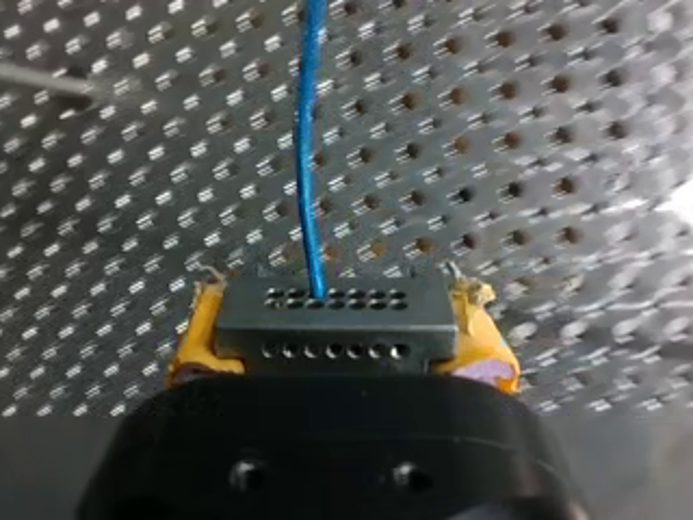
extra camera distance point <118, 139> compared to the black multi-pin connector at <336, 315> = 19.5 cm
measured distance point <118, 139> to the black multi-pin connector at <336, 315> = 23.2 cm
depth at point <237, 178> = 30.3 cm
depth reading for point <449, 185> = 28.3 cm
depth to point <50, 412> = 34.5 cm
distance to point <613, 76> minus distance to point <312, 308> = 14.4 cm
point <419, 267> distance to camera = 28.8 cm
